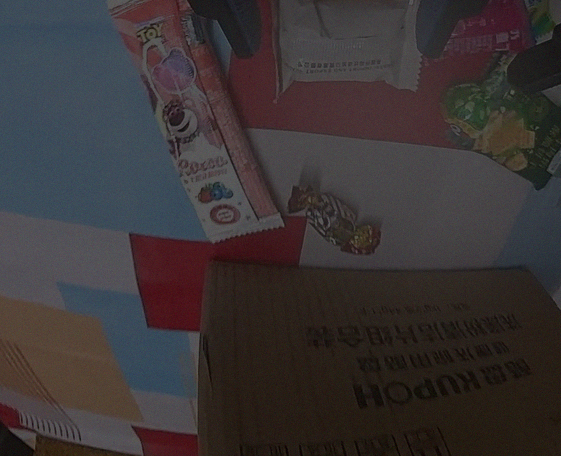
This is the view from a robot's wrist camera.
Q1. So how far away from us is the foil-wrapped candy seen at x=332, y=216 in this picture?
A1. 17.7 cm

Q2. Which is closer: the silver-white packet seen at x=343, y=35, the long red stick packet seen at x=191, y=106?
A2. the silver-white packet

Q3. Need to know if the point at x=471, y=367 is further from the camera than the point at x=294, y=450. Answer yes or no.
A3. yes

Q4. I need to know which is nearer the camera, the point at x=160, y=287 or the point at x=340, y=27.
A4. the point at x=340, y=27

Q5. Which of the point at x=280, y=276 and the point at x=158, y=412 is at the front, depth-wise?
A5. the point at x=280, y=276

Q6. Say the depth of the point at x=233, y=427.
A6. 12.8 cm

